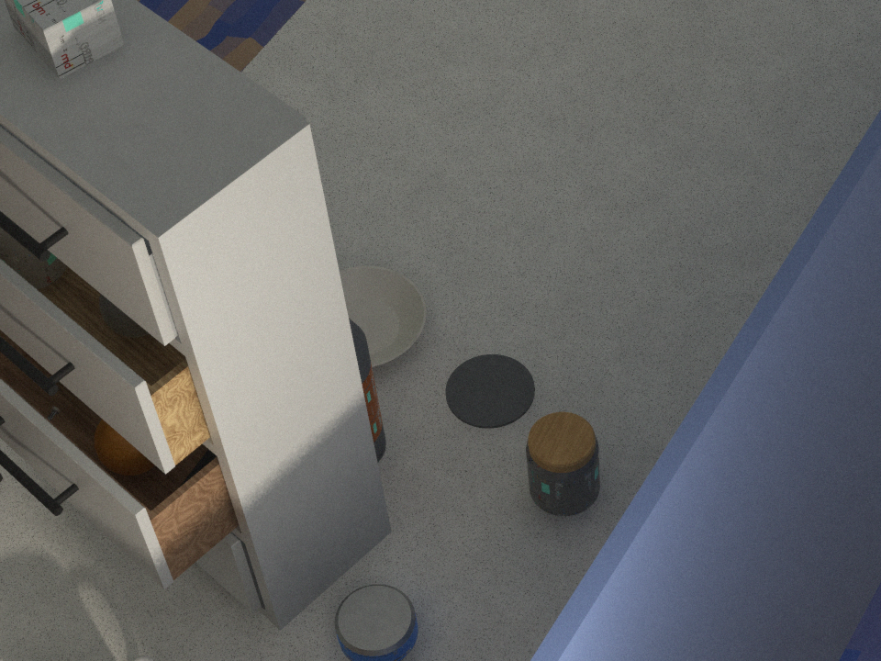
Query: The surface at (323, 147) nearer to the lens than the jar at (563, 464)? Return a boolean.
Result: false
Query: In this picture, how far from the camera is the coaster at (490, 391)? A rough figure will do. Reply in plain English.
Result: About 2.2 m from the camera.
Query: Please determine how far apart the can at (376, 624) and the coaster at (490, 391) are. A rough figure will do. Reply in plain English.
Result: Around 0.3 m.
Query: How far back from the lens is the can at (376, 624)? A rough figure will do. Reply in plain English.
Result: 2.0 m.
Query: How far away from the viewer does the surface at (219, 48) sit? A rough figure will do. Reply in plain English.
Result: Around 4.0 m.
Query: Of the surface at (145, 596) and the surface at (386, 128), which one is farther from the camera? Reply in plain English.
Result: The surface at (386, 128) is further away.
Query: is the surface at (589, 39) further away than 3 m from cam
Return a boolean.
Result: false
